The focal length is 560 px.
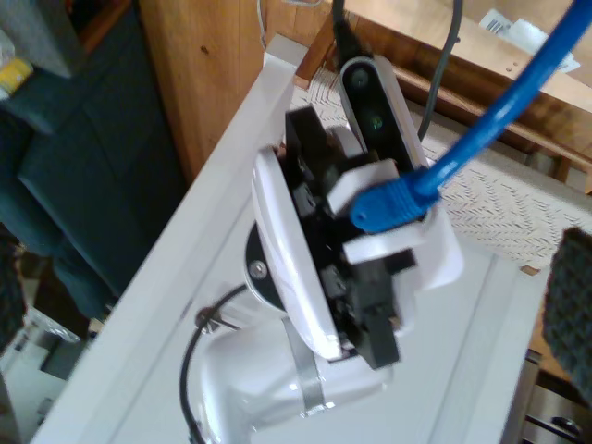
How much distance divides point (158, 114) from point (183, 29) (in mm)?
652

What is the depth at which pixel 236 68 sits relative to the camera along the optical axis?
82.66 inches

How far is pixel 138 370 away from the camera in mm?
1425

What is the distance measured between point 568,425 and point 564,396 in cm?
20.7

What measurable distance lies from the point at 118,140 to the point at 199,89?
0.388 meters

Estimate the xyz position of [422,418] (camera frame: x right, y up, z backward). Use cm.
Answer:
(31.9, -53.0, -151.2)

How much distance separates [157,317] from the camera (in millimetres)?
1476

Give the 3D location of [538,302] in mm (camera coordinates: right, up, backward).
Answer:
(691, -241, -1661)

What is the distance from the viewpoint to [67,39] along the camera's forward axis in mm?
1614

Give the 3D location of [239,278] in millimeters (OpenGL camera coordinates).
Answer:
(-174, -162, -1542)

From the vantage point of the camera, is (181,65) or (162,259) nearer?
(162,259)

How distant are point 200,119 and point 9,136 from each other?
3.142ft

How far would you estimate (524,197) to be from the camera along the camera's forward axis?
1.377 meters

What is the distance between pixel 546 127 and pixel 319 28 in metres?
0.721

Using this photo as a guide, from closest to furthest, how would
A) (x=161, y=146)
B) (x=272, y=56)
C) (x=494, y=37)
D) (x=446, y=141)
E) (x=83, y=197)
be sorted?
(x=494, y=37) < (x=446, y=141) < (x=272, y=56) < (x=83, y=197) < (x=161, y=146)

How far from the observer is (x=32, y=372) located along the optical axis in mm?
5177

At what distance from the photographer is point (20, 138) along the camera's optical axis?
180.3 cm

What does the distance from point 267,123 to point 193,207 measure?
0.349m

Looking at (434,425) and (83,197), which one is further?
(83,197)

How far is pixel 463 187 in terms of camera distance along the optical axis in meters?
1.441

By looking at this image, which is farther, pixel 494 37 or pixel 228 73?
pixel 228 73

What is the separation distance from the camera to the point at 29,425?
16.589ft

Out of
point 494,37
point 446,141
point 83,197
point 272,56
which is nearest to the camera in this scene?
point 494,37
